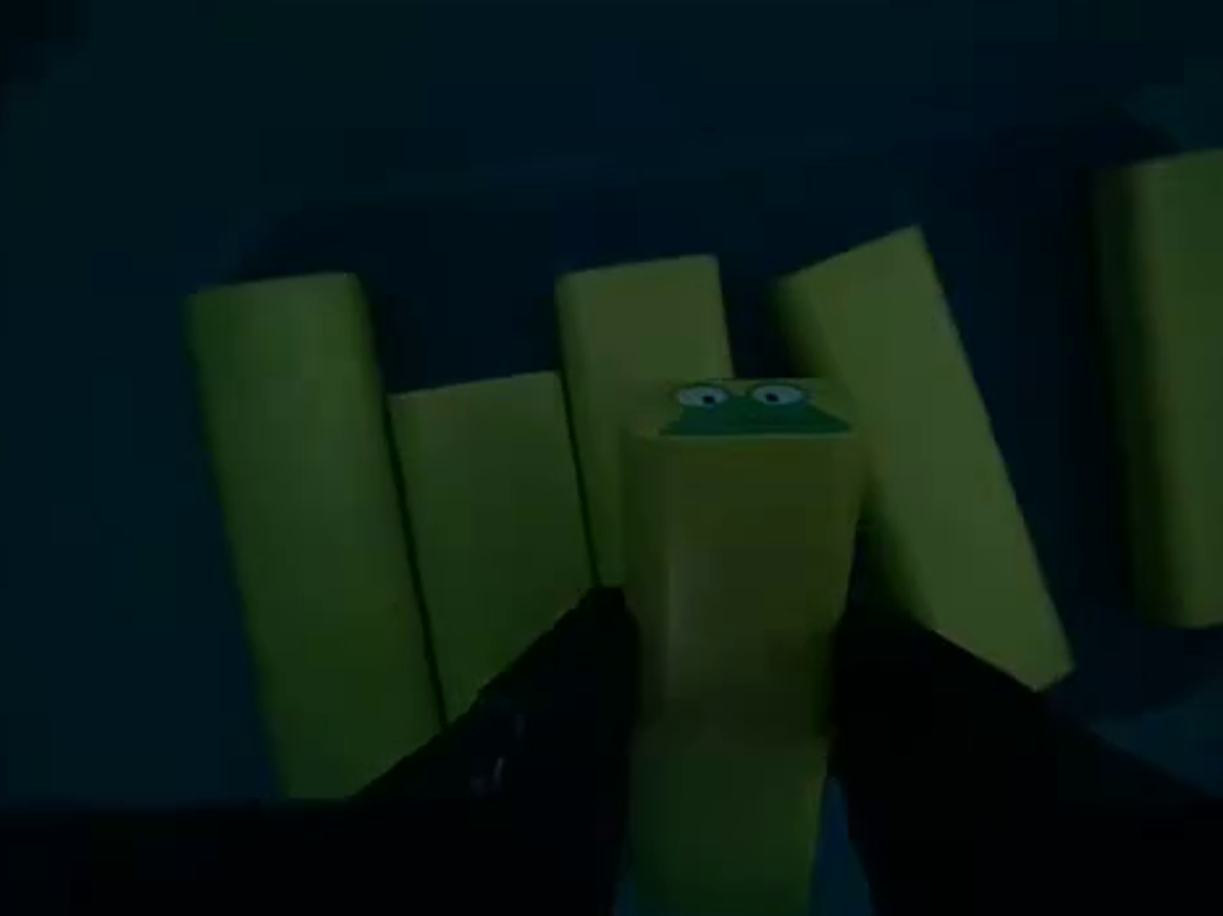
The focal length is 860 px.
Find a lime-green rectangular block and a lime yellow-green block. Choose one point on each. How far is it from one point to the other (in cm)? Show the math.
Lime-green rectangular block: at (279, 332), depth ≈ 11.5 cm
Lime yellow-green block: at (1182, 206), depth ≈ 13.3 cm
Gap across the image ≈ 13.6 cm
Depth gap = 13.3 - 11.5 = 1.8 cm
Straight-line distance = √(gap across the image² + depth gap²) = √(13.6² + 1.8²) = 13.7 cm
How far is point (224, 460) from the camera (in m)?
0.117
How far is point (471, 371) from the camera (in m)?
0.136
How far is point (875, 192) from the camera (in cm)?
14.2
